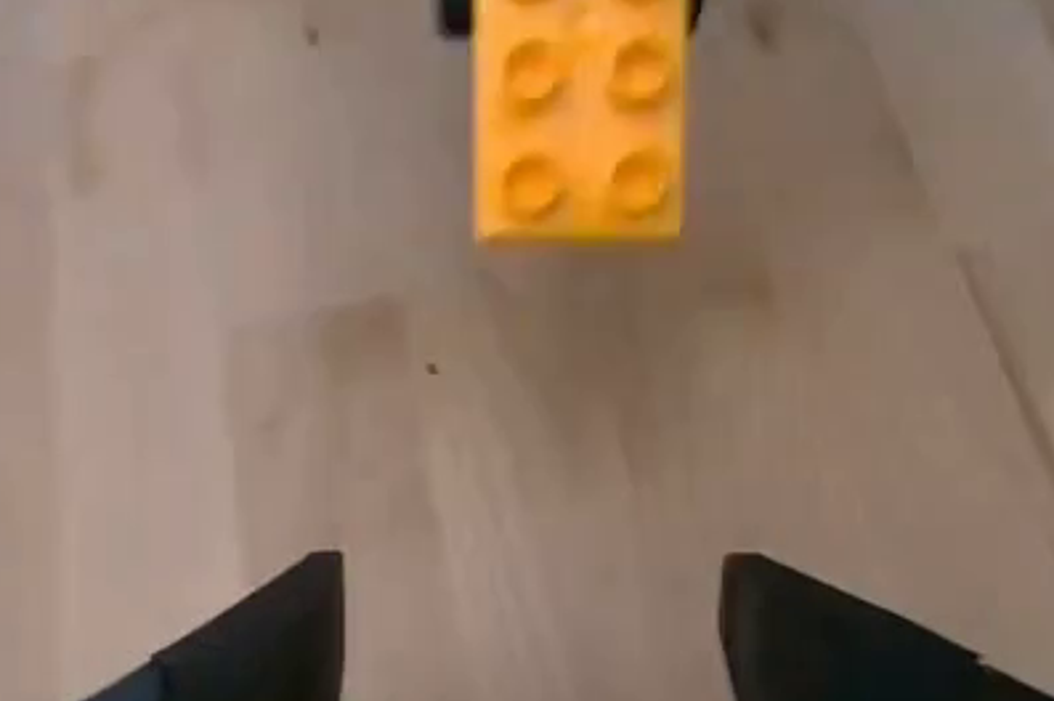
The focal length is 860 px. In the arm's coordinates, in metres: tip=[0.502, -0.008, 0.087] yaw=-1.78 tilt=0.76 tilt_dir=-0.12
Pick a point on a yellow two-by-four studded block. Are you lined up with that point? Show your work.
Yellow two-by-four studded block: pixel (580, 27)
Going straight down, the gripper lands at: (534, 699)
Offset right in the image: about 0.010 m
Offset up in the image: about 0.081 m
Image right, in the arm's axes = (cos(yaw), sin(yaw)) = (cos(-1.78), sin(-1.78)) = (-0.208, -0.978)
Image up, in the arm's axes = (-sin(yaw), cos(yaw)) = (0.978, -0.208)
Move = offset right * image right + offset up * image up = 0.010 * (-0.208, -0.978) + 0.081 * (0.978, -0.208) = (0.077, -0.027) m
Goal = tip + move = (0.502, -0.008) + (0.077, -0.027) = (0.579, -0.035) m
Length of the move = sqrt(0.077^2 + (-0.027)^2) = 0.082 m
Lined up (within 0.02 m)? 0.082 >= 0.02, so no
